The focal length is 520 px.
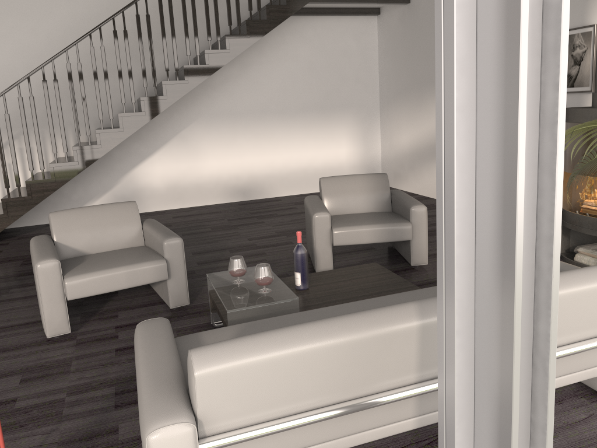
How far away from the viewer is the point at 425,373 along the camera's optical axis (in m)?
1.79

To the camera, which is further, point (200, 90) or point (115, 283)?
point (200, 90)

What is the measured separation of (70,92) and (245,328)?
4.74m

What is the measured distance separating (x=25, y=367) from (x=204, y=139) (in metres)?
4.94

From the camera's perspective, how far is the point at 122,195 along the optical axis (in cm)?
729

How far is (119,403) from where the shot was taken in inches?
99.9

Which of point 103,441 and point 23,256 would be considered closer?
point 103,441

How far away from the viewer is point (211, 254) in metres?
5.06

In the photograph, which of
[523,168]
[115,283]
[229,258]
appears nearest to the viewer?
[523,168]

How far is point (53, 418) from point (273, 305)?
3.87ft

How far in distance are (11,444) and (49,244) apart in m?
1.60

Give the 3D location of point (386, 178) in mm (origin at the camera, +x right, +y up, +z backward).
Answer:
(823, 235, -4815)

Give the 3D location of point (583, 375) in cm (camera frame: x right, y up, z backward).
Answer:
(118, -71, -213)

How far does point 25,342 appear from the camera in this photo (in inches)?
130

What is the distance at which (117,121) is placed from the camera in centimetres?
711

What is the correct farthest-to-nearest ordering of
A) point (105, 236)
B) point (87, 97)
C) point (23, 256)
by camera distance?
point (87, 97)
point (23, 256)
point (105, 236)

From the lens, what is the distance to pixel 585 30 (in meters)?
4.58

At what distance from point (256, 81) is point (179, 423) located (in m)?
6.67

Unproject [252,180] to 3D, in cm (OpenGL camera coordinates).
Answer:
(-71, 36, -787)

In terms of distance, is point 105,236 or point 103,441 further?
point 105,236

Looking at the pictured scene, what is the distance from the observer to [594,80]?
4.56 meters

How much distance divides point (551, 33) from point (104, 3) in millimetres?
6948

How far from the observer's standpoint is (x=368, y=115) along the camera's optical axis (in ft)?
27.3
